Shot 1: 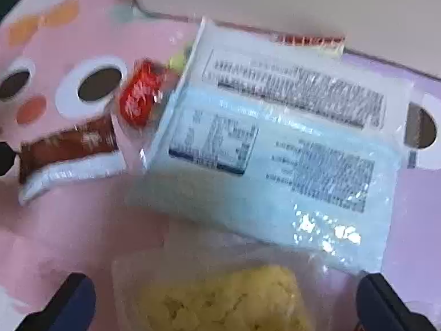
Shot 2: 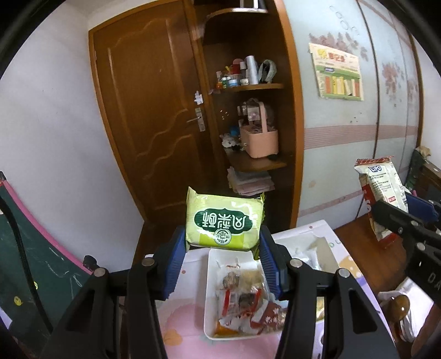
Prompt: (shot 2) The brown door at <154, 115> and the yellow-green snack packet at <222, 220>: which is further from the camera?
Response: the brown door

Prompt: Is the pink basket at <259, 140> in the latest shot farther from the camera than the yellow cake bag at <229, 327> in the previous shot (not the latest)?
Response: yes

